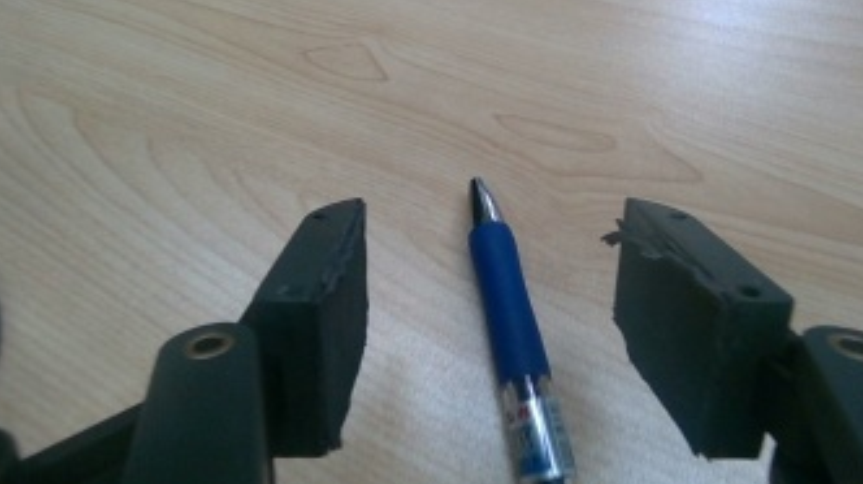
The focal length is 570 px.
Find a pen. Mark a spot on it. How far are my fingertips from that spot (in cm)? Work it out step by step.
Where the fingertips would meet: at (490, 243), depth ~ 11.2 cm
Pen: at (534, 417), depth ~ 11.7 cm
Forward = object depth - fingertip depth = 11.7 - 11.2 = 0.5 cm
Right of the fingertips ~ 0.9 cm
Down from the fingertips ~ 3.7 cm
Straight-line distance = sqrt(forward**2 + right**2 + down**2) = sqrt(0.5**2 + 0.9**2 + 3.7**2) = 3.8 cm
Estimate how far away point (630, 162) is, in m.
0.162
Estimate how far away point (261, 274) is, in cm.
14.6
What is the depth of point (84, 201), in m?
0.159
